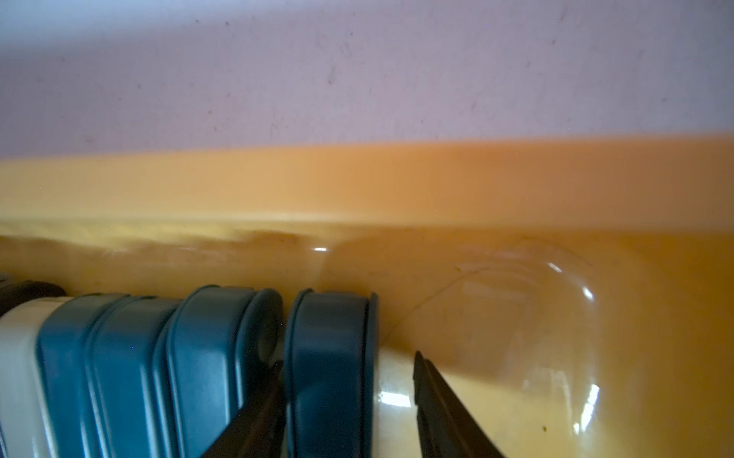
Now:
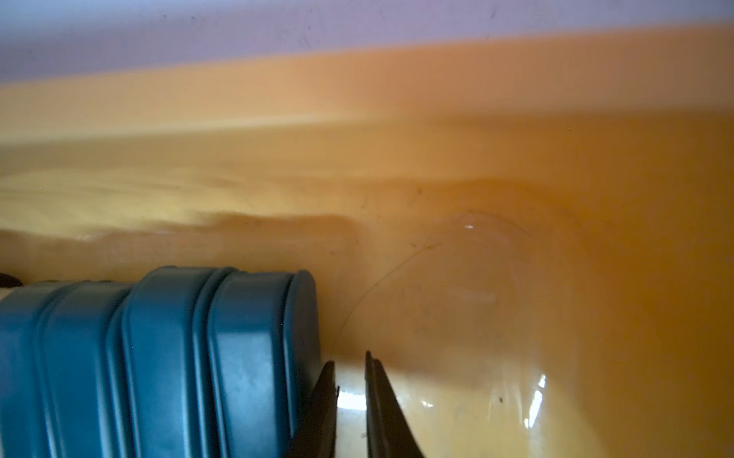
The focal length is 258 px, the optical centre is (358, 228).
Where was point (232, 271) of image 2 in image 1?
[272, 294]
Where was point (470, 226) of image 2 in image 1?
[524, 251]
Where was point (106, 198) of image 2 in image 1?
[142, 211]
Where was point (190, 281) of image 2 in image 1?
[234, 303]
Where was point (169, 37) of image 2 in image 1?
[203, 43]
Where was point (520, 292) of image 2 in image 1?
[574, 323]
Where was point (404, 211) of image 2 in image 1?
[451, 234]
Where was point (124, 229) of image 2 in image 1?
[160, 242]
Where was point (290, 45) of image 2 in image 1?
[333, 53]
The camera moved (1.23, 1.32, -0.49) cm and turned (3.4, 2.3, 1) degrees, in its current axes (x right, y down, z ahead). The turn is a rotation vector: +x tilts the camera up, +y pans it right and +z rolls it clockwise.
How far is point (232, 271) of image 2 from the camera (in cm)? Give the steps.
Same point in image 1: (272, 294)
Lens distortion: small
With the camera's turn undone = (272, 294) rotated by (-3.4, -2.3, -1) degrees = (260, 313)
Parallax in y = 313 - 271 = 42 px
Pixels from centre = 313 - 228 = 85 px
Depth = (focal length · move down - pixels from centre · move ahead) / parallax = (258 · 1.32 - 85 · (-0.49)) / 42 = (340.56 - (-41.65)) / 42 = 382.21 / 42 = 9.1 cm
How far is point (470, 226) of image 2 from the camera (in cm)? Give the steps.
Same point in image 1: (524, 251)
Lens distortion: small
With the camera's turn undone = (524, 251) rotated by (-3.4, -2.3, -1) degrees = (511, 263)
Parallax in x = 511 - 470 = 41 px
Pixels from centre = 511 - 358 = 153 px
Depth = (focal length · move right - pixels from centre · move ahead) / parallax = (258 · 1.23 - 153 · (-0.49)) / 41 = (317.34 - (-74.97)) / 41 = 392.31 / 41 = 9.6 cm
